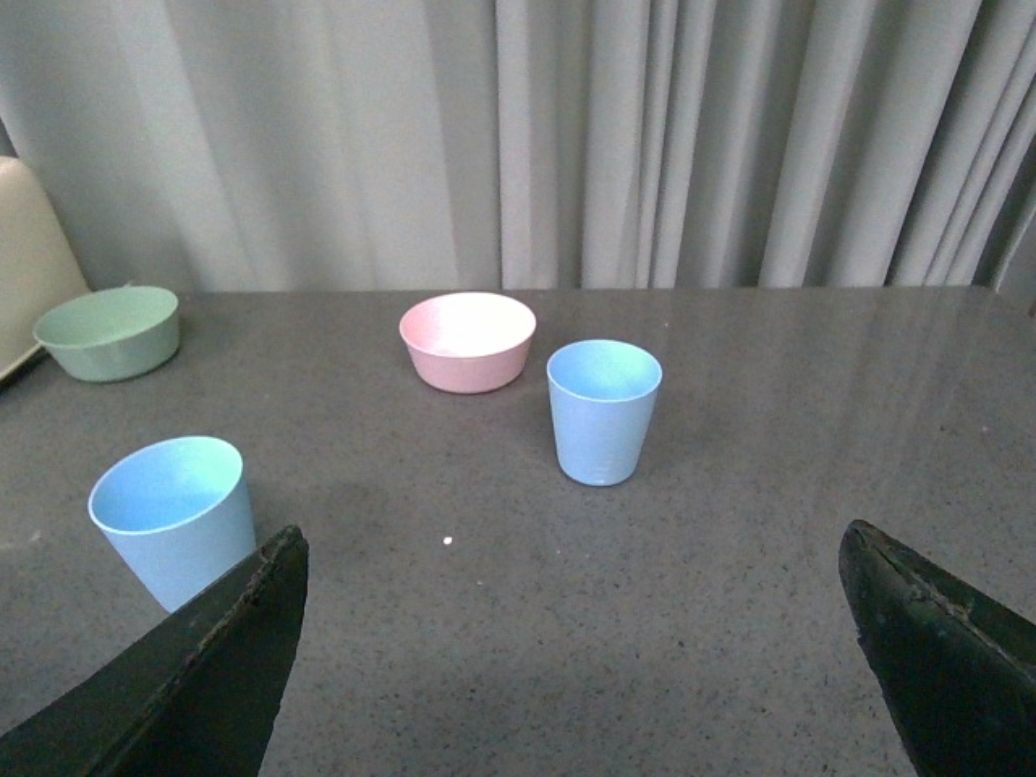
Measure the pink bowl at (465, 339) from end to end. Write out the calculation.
True span ≈ 11.4 cm
Edge pixels: (405, 342), (530, 342)
Span in pixels = 530 - 405 = 125 px
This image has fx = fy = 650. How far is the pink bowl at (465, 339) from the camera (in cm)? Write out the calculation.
Depth = focal length · true span / span in pixels = 650 · 11.4 / 125 = 59.3 cm
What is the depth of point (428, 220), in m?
0.698
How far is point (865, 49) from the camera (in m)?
0.598
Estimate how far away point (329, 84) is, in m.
0.625
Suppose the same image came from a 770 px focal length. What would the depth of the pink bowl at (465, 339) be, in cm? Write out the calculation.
Depth = focal length · true span / span in pixels = 770 · 11.4 / 125 = 70.2 cm
